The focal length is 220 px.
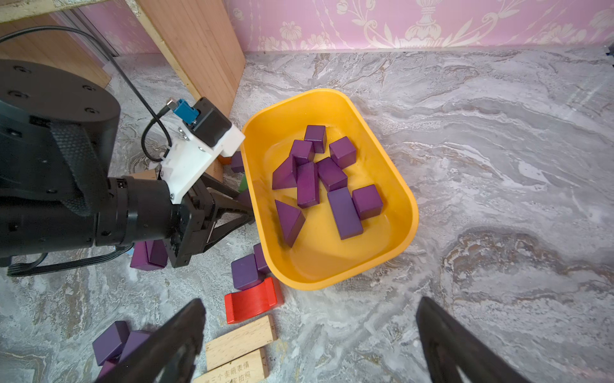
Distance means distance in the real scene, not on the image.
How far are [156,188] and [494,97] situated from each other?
0.480 m

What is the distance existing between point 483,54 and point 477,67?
3.8 cm

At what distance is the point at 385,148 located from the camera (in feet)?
1.089

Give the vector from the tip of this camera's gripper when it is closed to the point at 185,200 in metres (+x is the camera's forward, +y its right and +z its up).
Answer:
(0.110, -0.116, 0.039)

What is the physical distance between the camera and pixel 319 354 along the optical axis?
0.228 meters

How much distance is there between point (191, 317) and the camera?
8.7 centimetres

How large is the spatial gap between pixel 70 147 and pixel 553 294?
41.6 cm

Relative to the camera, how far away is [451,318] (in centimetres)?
7.9

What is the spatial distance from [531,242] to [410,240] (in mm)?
162

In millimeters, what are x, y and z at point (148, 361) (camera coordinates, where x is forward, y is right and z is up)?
(65, -47, -49)

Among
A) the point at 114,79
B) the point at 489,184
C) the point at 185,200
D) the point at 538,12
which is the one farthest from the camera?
the point at 114,79

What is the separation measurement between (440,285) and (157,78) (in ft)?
2.303

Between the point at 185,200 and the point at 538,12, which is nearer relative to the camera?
the point at 185,200

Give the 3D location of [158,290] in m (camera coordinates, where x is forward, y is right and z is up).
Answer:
(0.288, -0.199, -0.129)

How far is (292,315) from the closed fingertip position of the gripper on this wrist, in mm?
178

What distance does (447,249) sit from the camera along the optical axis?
0.829 feet

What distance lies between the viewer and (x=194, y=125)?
19.0 cm

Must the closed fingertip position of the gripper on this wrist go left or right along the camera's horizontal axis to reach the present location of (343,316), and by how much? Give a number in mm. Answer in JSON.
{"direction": "right", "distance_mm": 40}

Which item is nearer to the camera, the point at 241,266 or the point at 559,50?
the point at 241,266

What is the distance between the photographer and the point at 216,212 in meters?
0.225

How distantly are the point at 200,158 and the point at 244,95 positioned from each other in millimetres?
289

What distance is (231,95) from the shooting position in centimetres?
43.7

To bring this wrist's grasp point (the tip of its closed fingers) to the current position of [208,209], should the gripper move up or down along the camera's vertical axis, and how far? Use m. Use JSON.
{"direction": "up", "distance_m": 0.029}

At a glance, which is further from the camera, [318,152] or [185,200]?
[318,152]

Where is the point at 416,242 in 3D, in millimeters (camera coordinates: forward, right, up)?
(262, 133, -62)

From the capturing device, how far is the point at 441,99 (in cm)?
35.8

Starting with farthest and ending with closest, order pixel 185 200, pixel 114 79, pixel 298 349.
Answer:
pixel 114 79
pixel 298 349
pixel 185 200
